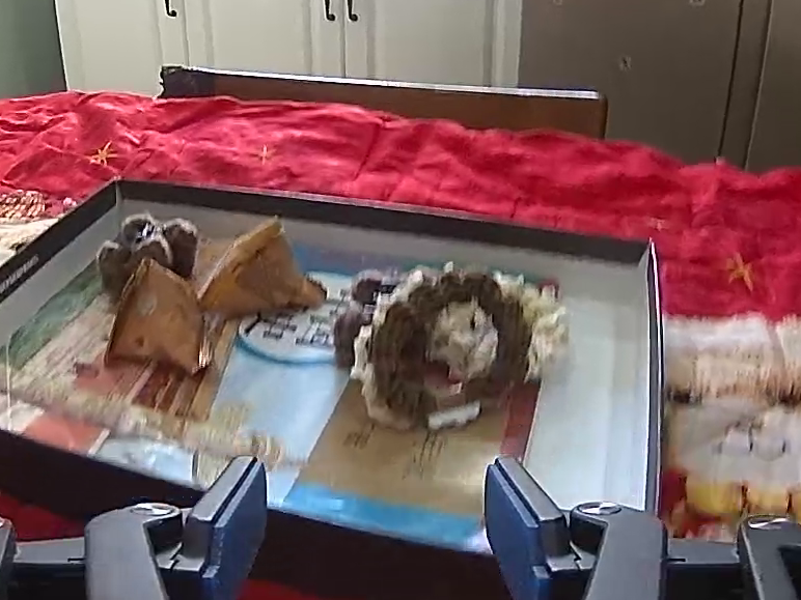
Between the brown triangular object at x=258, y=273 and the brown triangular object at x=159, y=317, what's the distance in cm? 5.7 centimetres
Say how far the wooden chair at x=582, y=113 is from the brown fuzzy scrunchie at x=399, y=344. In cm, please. 41.1 centimetres
